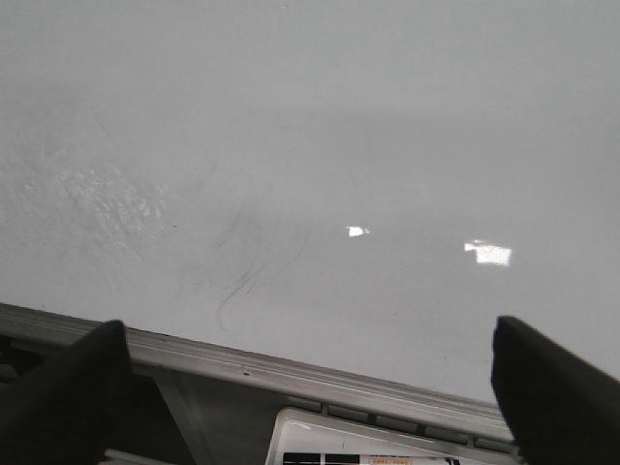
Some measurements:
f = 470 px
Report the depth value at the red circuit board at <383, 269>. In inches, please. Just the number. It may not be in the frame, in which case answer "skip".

skip

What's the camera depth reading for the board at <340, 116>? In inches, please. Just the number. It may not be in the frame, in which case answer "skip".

10.5

